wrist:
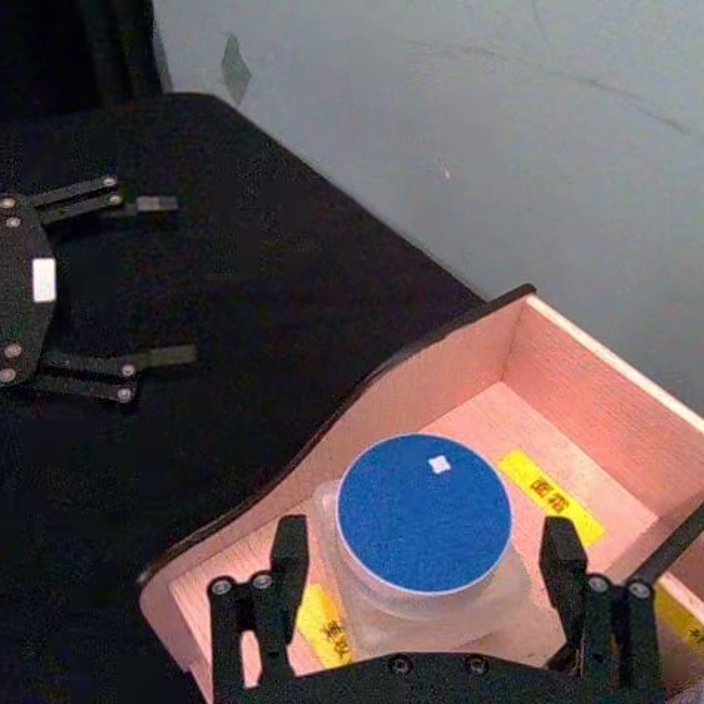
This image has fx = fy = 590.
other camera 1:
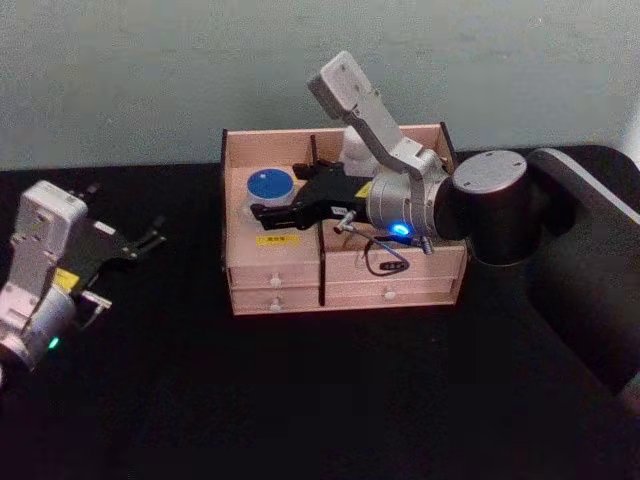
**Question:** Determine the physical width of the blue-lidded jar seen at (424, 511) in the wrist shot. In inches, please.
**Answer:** 1.9

